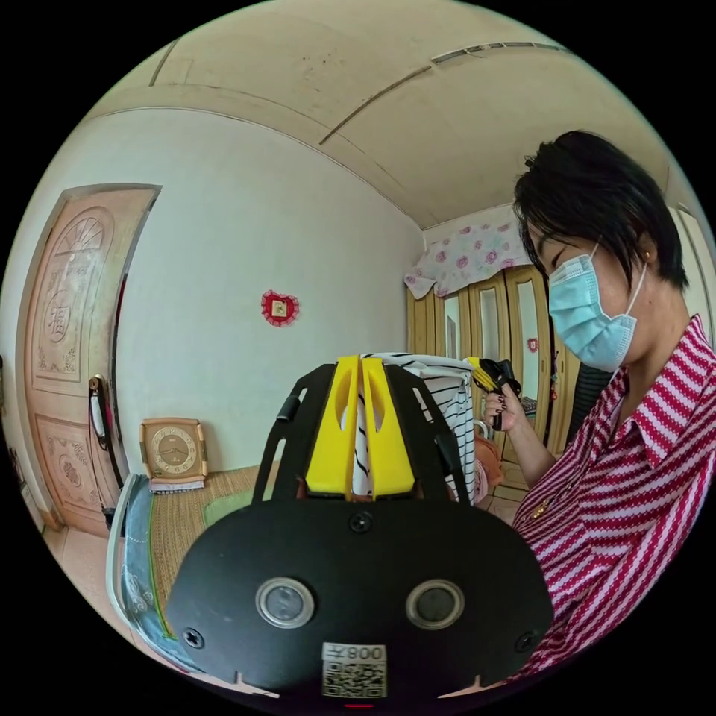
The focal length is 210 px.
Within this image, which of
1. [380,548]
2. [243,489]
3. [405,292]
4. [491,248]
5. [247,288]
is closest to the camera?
[380,548]

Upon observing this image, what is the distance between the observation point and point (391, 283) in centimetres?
266.7

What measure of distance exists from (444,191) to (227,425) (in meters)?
3.726

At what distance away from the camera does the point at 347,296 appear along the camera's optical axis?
7.015 feet

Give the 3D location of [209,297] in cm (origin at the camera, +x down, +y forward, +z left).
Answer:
(-47.6, 120.6, 108.3)

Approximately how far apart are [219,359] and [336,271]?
1408 millimetres

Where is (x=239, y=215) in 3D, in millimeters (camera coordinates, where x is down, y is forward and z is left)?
(-1235, 1281, 1021)

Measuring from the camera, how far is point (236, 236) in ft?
4.252

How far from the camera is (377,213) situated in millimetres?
2468

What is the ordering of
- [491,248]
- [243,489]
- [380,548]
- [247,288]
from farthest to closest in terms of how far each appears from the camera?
[491,248]
[247,288]
[243,489]
[380,548]

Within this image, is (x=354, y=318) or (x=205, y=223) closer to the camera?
(x=205, y=223)

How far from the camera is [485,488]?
146.0cm

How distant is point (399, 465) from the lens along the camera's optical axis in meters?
0.067

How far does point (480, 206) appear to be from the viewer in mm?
2309

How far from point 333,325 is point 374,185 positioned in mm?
2308

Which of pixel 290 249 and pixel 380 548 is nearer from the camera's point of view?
pixel 380 548

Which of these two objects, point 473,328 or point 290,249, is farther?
point 473,328

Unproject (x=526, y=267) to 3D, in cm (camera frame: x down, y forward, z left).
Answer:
(-105.5, 170.0, -177.0)

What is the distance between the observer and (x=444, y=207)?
8.530 ft

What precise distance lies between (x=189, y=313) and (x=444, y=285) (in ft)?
8.836

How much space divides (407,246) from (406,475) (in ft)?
11.590

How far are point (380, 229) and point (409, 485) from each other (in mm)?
3101

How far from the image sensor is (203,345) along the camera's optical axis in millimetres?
1176
